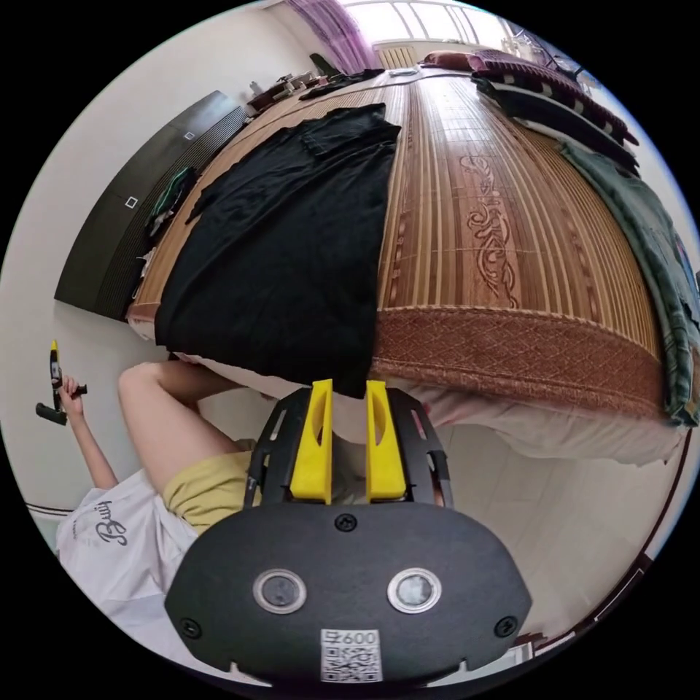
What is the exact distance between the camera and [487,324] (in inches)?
5.70

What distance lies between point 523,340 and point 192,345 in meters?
0.55

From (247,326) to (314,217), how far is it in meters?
0.20

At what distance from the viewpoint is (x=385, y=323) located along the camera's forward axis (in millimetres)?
205

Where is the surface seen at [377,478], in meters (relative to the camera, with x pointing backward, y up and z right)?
(-0.060, -0.039, 0.011)

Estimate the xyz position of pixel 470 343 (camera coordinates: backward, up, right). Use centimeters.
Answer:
(-15.3, 1.3, 10.5)

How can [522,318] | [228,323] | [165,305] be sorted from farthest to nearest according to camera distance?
1. [165,305]
2. [228,323]
3. [522,318]

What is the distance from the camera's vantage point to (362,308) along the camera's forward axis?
0.713 feet

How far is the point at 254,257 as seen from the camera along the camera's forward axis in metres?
0.31

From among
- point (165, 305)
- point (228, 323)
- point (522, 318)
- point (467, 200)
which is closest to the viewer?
point (522, 318)

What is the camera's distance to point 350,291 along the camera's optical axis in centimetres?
22.7

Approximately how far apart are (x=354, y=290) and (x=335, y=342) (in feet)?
0.21

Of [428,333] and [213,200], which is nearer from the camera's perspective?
[428,333]

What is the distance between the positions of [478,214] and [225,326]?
15.87 inches

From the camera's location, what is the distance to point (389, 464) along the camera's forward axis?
64 mm

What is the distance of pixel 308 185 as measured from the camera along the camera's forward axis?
0.31m

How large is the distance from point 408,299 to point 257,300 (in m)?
0.22

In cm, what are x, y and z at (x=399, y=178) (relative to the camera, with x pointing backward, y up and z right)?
(-23.0, 26.9, 8.1)

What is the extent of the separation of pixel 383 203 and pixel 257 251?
22.2 cm

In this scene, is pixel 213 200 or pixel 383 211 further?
pixel 213 200

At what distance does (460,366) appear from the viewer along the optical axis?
15.7 centimetres

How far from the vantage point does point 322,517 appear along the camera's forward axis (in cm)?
4.4

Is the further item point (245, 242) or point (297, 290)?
point (245, 242)
